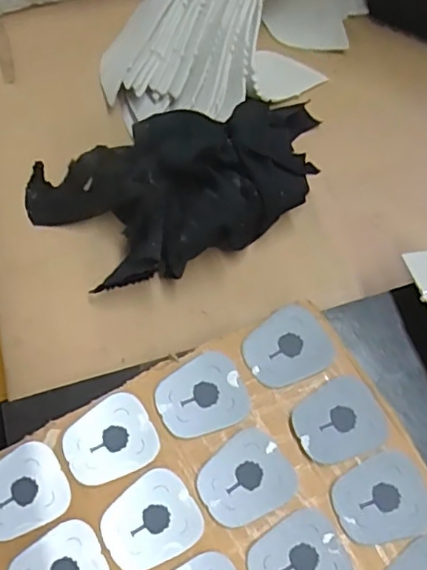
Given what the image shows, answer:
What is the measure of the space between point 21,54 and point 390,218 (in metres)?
0.250

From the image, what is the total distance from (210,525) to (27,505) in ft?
0.253

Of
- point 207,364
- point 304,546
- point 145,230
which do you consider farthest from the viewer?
point 145,230

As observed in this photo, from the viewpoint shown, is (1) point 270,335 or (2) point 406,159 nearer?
(1) point 270,335

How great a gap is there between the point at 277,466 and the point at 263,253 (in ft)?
0.386

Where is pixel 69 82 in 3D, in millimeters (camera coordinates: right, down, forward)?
(-89, -124, 359)

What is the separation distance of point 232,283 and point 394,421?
108 millimetres

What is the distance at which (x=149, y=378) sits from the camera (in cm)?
25.5

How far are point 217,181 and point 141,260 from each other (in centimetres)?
5.2

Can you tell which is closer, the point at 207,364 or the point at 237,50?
the point at 207,364

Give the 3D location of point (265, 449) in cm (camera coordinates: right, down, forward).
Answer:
(2.2, 7.0, 24.1)

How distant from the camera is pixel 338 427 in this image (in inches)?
9.64

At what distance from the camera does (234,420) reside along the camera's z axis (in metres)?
0.246

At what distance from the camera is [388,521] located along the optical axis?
0.749 ft

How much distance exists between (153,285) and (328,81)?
0.170m

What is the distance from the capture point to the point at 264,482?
0.236 metres

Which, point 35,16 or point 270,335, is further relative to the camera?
point 35,16

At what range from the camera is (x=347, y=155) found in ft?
1.094

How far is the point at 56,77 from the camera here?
367mm

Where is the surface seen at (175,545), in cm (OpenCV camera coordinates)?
(-1.5, 10.5, 22.5)

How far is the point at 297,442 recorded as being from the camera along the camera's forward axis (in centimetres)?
24.1

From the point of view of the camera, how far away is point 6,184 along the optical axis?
0.332 metres

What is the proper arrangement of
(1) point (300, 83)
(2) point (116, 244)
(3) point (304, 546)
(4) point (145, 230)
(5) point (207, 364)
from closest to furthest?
1. (3) point (304, 546)
2. (5) point (207, 364)
3. (4) point (145, 230)
4. (2) point (116, 244)
5. (1) point (300, 83)
